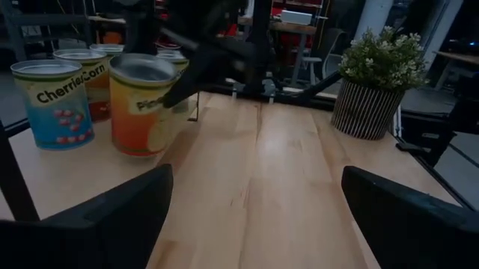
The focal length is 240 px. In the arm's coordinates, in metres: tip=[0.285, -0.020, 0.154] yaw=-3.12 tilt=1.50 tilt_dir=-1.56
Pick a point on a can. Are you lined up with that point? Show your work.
Can: at (49, 78)
Spot straight below the gripper: below the image
Error right in the image ≈ -0.224 m
Error up in the image ≈ 0.179 m
Image right, in the arm's axes = (cos(yaw), sin(yaw)) = (cos(-3.12), sin(-3.12)) = (-1.000, -0.022)
Image up, in the arm's axes = (-sin(yaw), cos(yaw)) = (0.022, -1.000)
Move = error right × image right + error up × image up = -0.224 × (-1.000, -0.022) + 0.179 × (0.022, -1.000) = (0.228, -0.174) m
New position = tip + move = (0.285, -0.020) + (0.228, -0.174) = (0.513, -0.194) m
Distance to move = √(0.228² + (-0.174)²) = 0.287 m
Lined up (within 0.02 m)? 0.287 ≥ 0.02, so no
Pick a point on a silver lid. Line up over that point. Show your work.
Silver lid: at (142, 67)
Spot straight below the gripper: below the image
Error right in the image ≈ -0.122 m
Error up in the image ≈ 0.185 m
Image right, in the arm's axes = (cos(yaw), sin(yaw)) = (cos(-3.12), sin(-3.12)) = (-1.000, -0.022)
Image up, in the arm's axes = (-sin(yaw), cos(yaw)) = (0.022, -1.000)
Move = error right × image right + error up × image up = -0.122 × (-1.000, -0.022) + 0.185 × (0.022, -1.000) = (0.126, -0.182) m
New position = tip + move = (0.285, -0.020) + (0.126, -0.182) = (0.411, -0.202) m
Distance to move = √(0.126² + (-0.182)²) = 0.221 m
Lined up before moving (within 0.02 m)? 0.221 ≥ 0.02, so no
